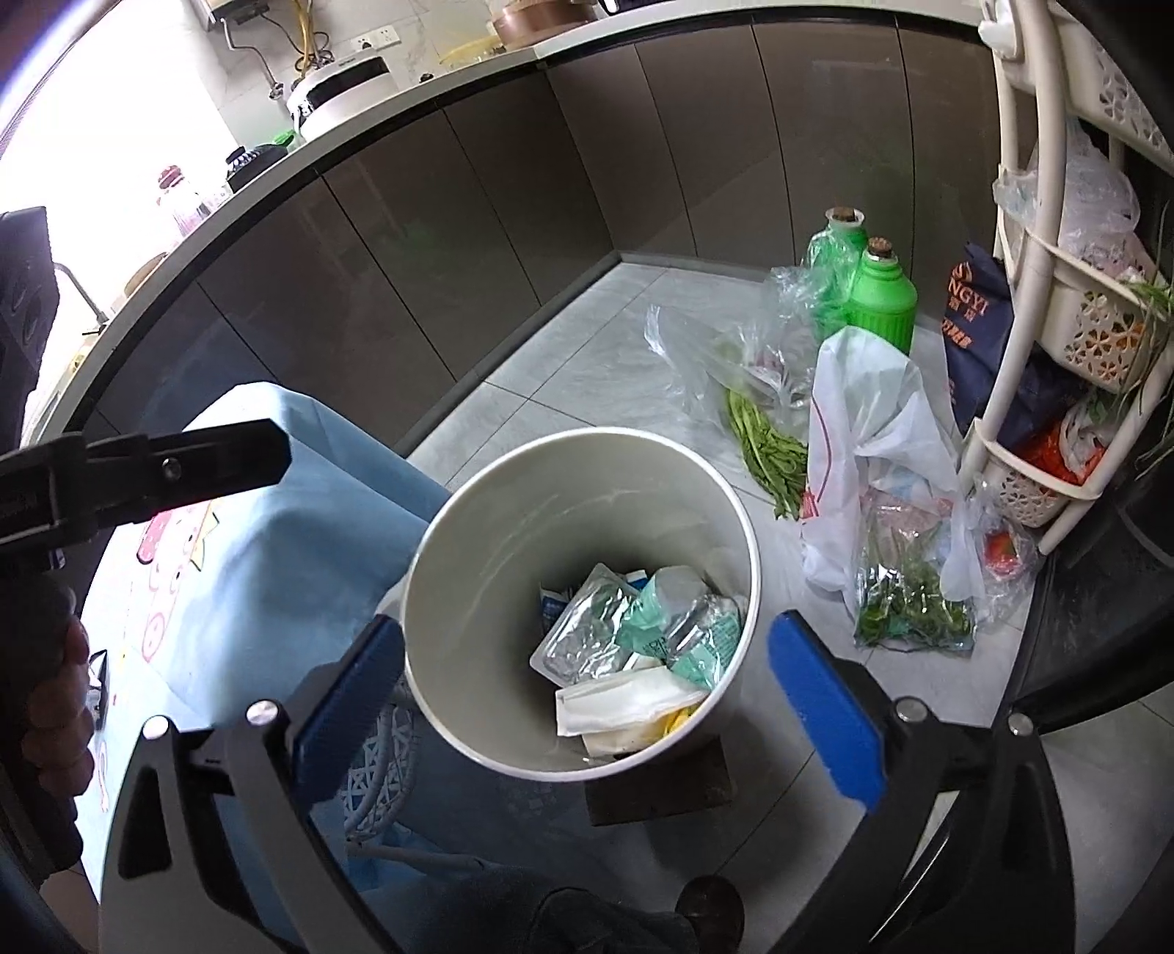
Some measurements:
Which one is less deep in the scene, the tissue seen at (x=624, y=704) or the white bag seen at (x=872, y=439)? tissue
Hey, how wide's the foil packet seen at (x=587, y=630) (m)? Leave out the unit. 0.060
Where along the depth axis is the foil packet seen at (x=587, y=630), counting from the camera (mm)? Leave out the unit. 330
